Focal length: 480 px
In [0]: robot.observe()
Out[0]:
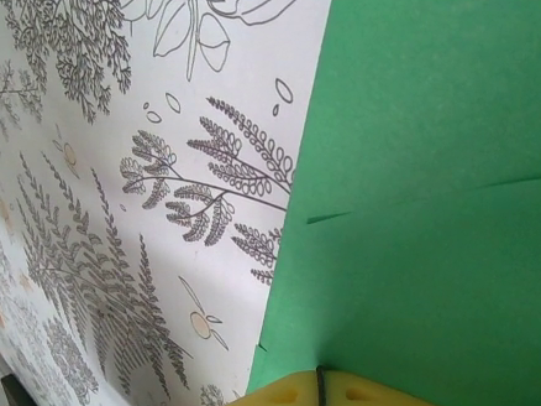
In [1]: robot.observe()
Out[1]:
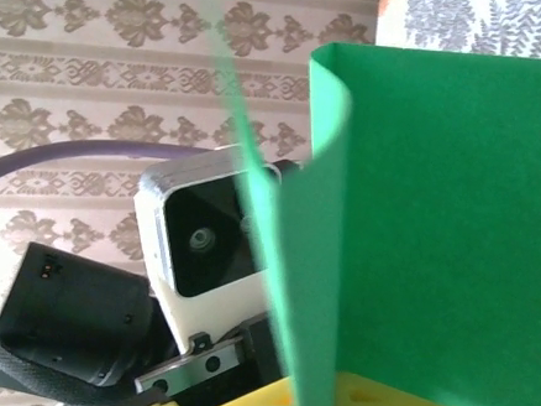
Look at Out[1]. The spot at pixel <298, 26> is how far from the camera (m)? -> 0.634 metres
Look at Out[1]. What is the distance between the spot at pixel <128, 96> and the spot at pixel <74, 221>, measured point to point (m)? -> 0.174 metres
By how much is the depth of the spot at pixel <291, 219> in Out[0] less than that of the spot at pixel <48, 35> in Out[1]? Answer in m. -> 0.509 metres
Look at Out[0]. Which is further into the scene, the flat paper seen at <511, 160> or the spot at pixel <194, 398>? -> the spot at pixel <194, 398>
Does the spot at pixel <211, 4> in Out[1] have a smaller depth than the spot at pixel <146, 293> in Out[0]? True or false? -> false
